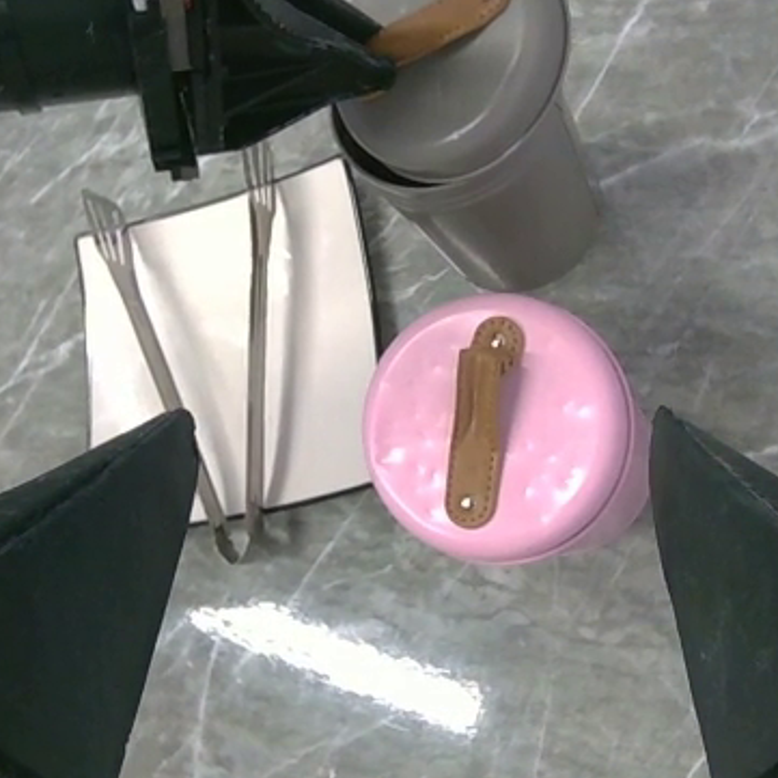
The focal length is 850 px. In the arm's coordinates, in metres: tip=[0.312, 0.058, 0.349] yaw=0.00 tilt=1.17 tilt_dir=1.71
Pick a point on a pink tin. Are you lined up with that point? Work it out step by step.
Pink tin: pixel (572, 434)
Going straight down, the gripper lands at: (592, 502)
Offset right in the picture: about -0.006 m
Offset up in the picture: about 0.025 m
Picture right, in the arm's axes = (cos(yaw), sin(yaw)) = (cos(0.00), sin(0.00)) = (1.000, 0.000)
Picture up, in the arm's axes = (-sin(yaw), cos(yaw)) = (0.000, 1.000)
Move = offset right * picture right + offset up * picture up = -0.006 * (1.000, 0.000) + 0.025 * (0.000, 1.000) = (-0.006, 0.025) m
Goal = tip + move = (0.312, 0.058) + (-0.006, 0.025) = (0.306, 0.083) m
Distance to move = sqrt((-0.006)^2 + 0.025^2) = 0.026 m
Lined up (within 0.02 m)? 0.026 >= 0.02, so no
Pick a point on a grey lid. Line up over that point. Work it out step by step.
Grey lid: pixel (462, 104)
Going straight down, the gripper lands at: (592, 502)
Offset right in the picture: about -0.043 m
Offset up in the picture: about 0.162 m
Picture right, in the arm's axes = (cos(yaw), sin(yaw)) = (cos(0.00), sin(0.00)) = (1.000, 0.000)
Picture up, in the arm's axes = (-sin(yaw), cos(yaw)) = (0.000, 1.000)
Move = offset right * picture right + offset up * picture up = -0.043 * (1.000, 0.000) + 0.162 * (0.000, 1.000) = (-0.043, 0.162) m
Goal = tip + move = (0.312, 0.058) + (-0.043, 0.162) = (0.269, 0.220) m
Distance to move = sqrt((-0.043)^2 + 0.162^2) = 0.168 m
Lined up before the move (within 0.02 m)? 0.168 >= 0.02, so no
